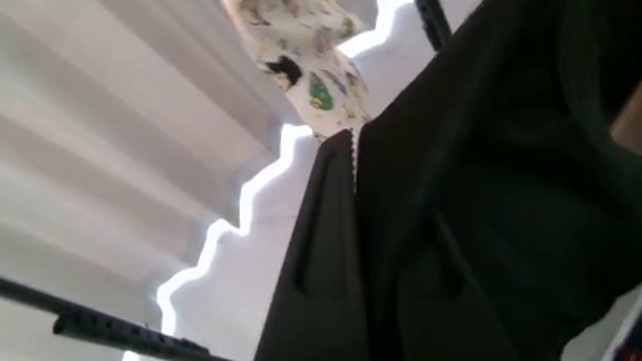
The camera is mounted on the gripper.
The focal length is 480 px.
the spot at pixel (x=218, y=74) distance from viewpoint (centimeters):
136.7
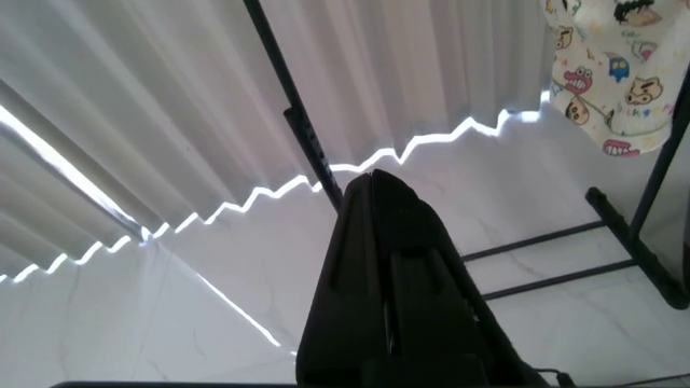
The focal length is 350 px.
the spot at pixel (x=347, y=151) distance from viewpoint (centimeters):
154.0
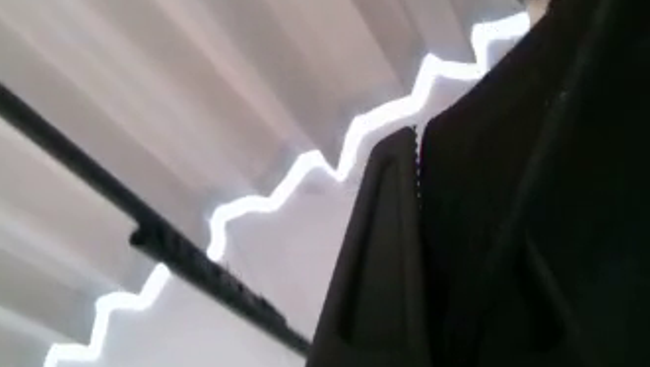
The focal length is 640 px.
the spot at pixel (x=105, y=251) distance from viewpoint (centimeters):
153.3
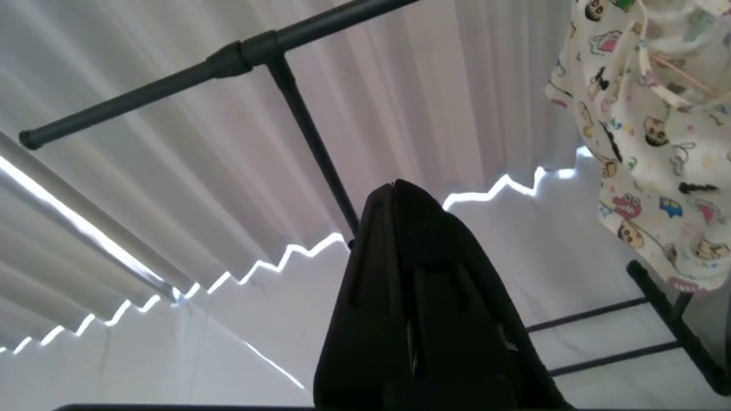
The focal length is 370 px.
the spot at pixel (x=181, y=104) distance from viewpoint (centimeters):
114.9
